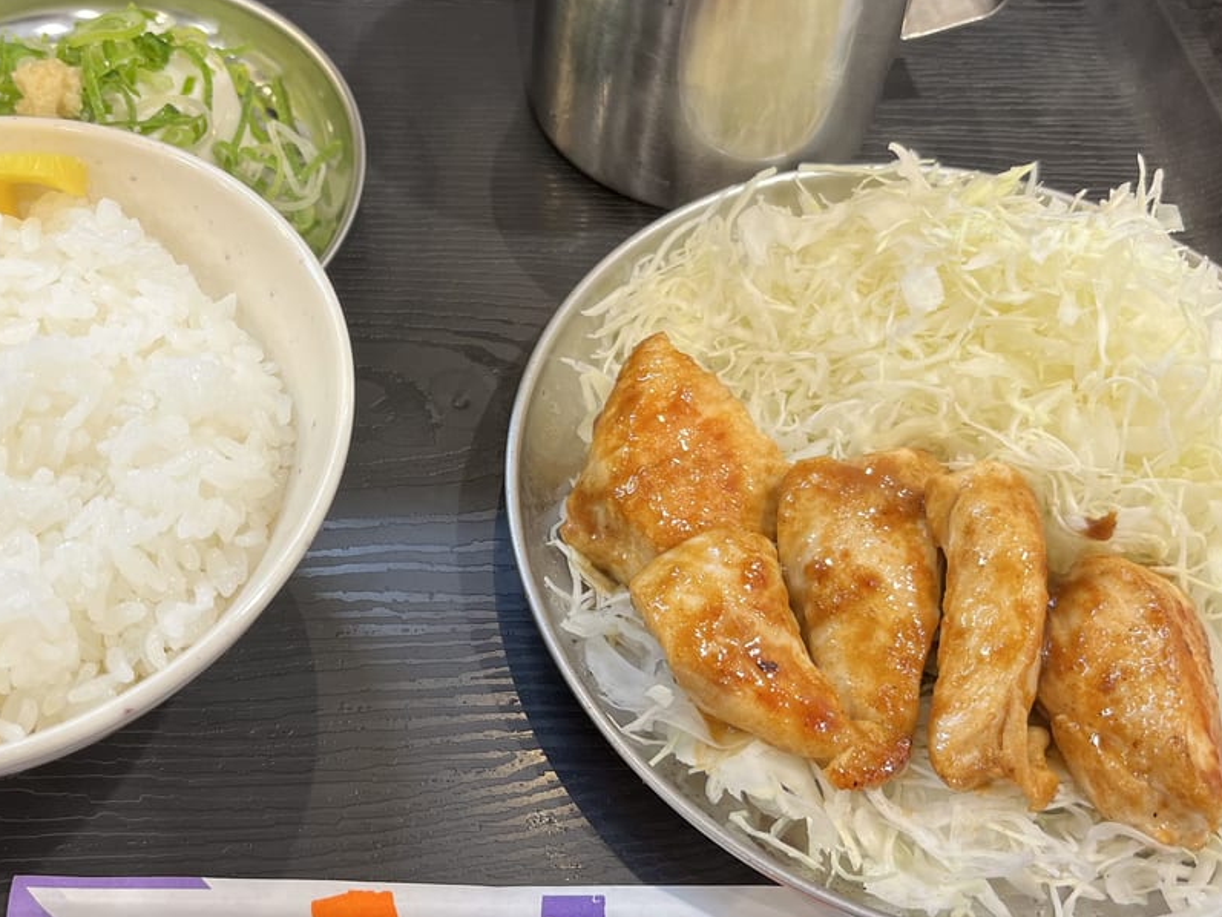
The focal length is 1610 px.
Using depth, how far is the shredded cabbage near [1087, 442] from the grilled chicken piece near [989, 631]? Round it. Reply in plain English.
Roughly 2 in.
